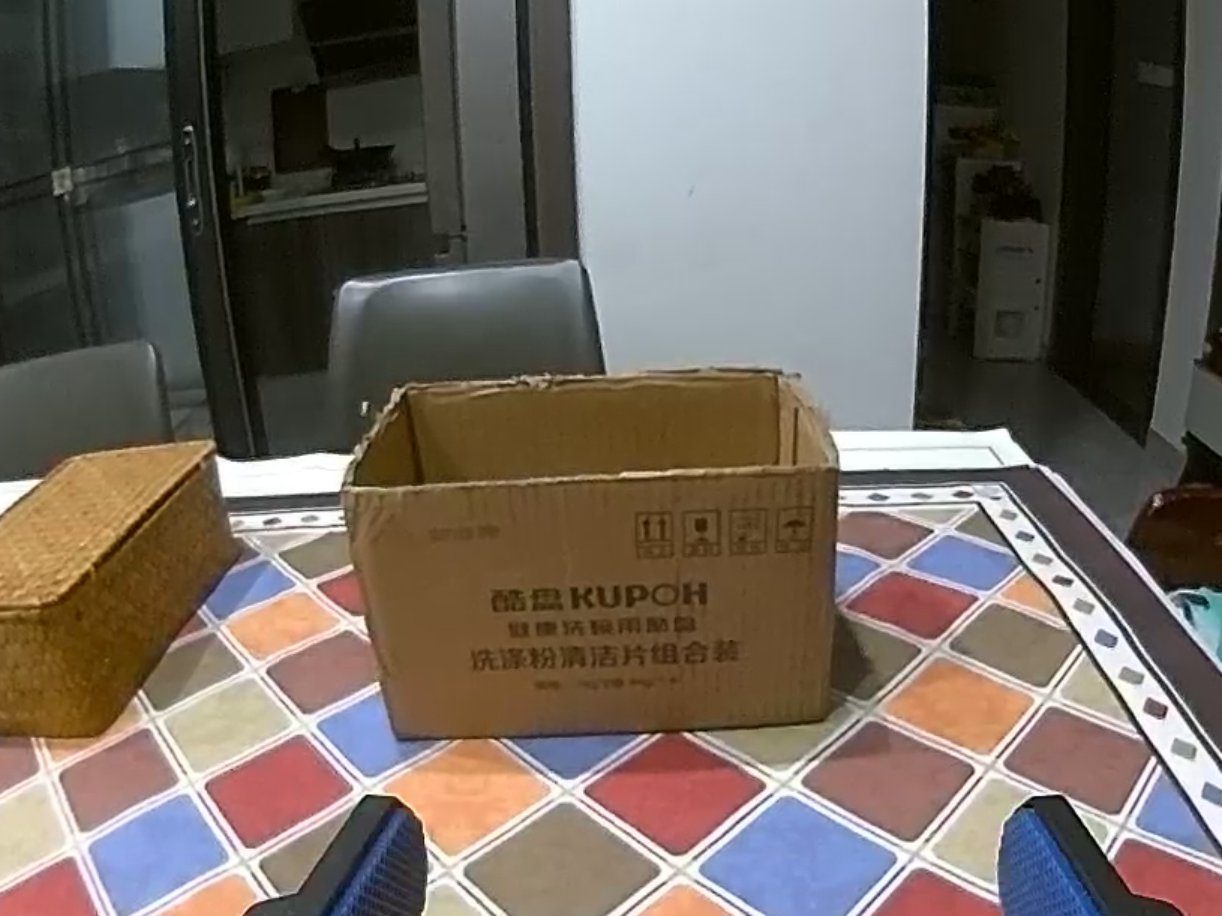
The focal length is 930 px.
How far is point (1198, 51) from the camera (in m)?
2.15
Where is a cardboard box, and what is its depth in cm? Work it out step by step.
Location: (569, 550)
Endpoints: (356, 564), (834, 544)
Apparent size = sqrt((834 - 356)^2 + (564 - 544)^2) = 478 px
Real size ≈ 22.7 cm
Distance from the camera = focal length * real size / apparent size = 930 * 22.7 / 478 = 44.2 cm
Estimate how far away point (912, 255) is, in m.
1.55
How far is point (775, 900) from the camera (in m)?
0.38
